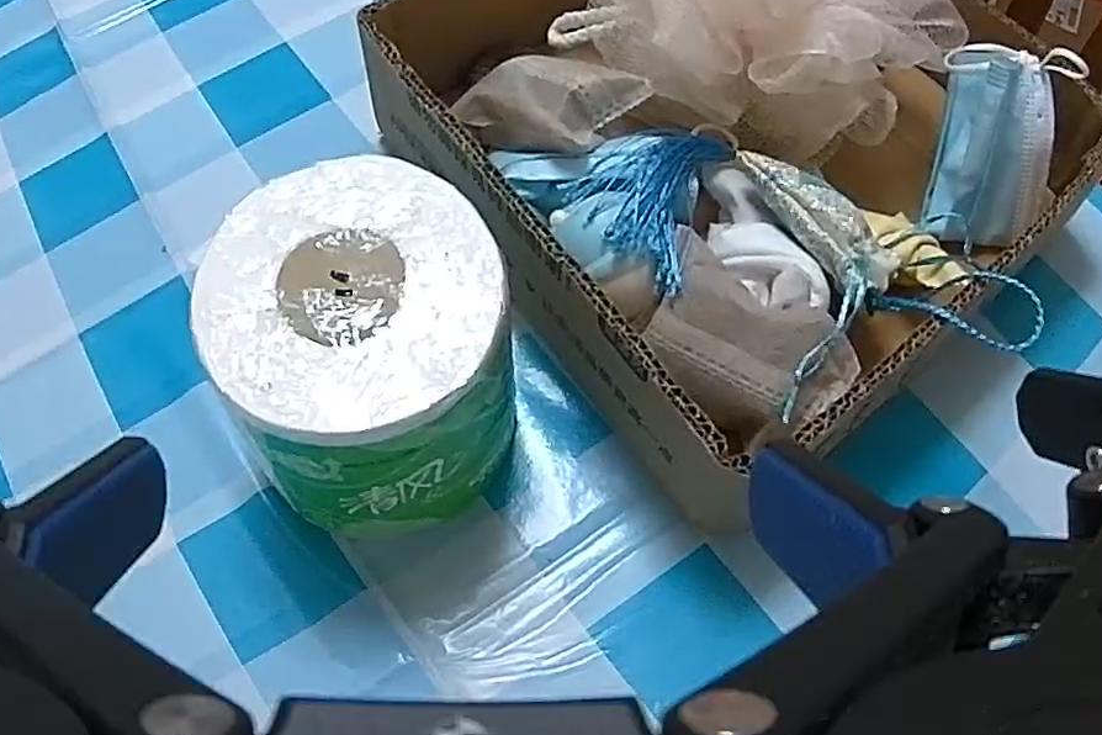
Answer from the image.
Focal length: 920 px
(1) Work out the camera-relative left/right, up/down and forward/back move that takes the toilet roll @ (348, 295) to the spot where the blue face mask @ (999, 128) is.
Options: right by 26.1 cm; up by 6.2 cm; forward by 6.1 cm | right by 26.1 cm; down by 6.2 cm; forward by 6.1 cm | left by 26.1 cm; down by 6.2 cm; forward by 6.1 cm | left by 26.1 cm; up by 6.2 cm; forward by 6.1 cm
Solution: right by 26.1 cm; up by 6.2 cm; forward by 6.1 cm
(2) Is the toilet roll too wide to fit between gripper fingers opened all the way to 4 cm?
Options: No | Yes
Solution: Yes
